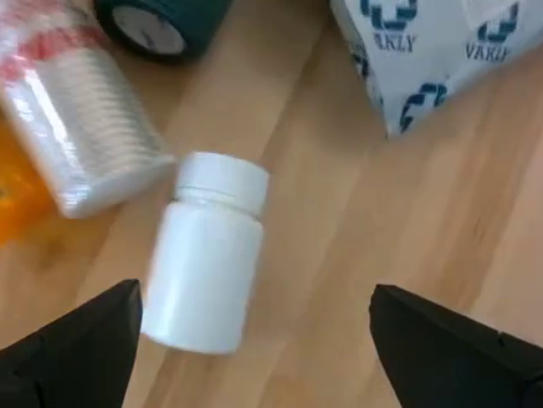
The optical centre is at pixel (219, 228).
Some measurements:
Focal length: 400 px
Q: Assuming the axes x right, y down, z forward, what is the location of the small white pill bottle in cm relative to the camera?
A: (-0.5, 1.5, 14.6)
